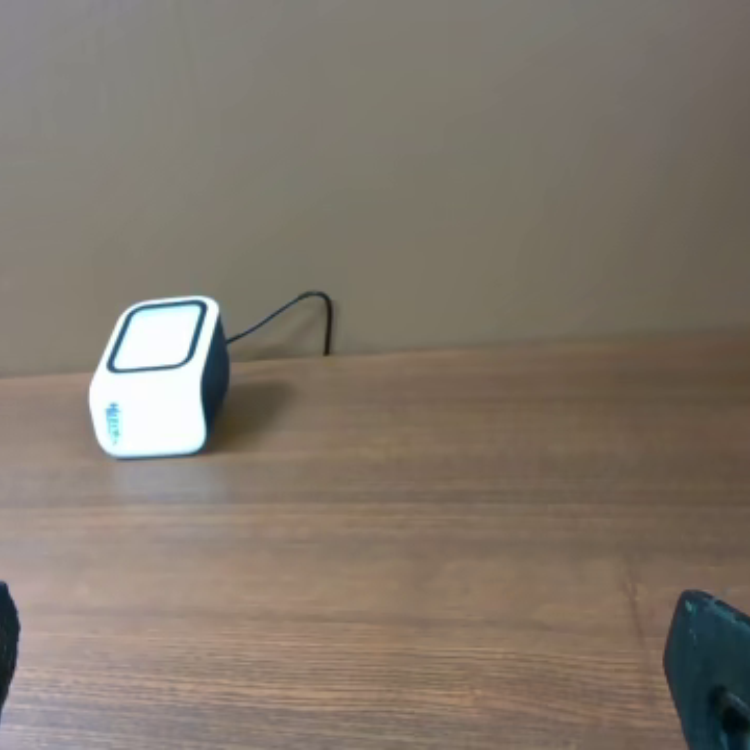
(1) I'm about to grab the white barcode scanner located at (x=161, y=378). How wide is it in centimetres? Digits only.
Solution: 10.2
